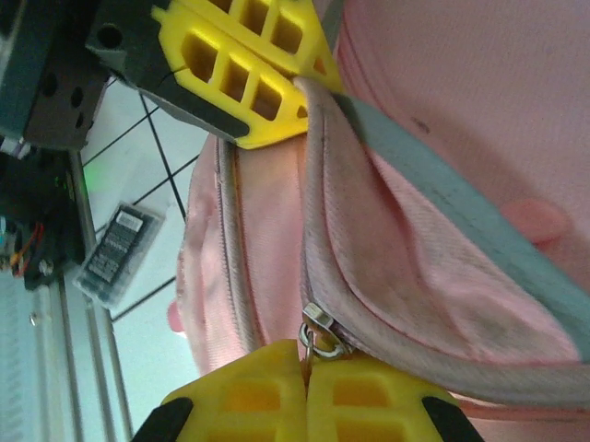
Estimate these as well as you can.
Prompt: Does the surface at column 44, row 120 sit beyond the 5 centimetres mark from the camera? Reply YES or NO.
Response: YES

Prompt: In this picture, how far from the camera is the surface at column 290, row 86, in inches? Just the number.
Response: 4.6

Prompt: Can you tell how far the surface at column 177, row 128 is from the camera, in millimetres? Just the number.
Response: 371

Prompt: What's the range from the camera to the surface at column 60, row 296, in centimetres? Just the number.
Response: 34.9

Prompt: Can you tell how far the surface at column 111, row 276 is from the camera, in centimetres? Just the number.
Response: 31.6

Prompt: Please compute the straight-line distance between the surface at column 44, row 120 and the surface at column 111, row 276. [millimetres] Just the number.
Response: 247

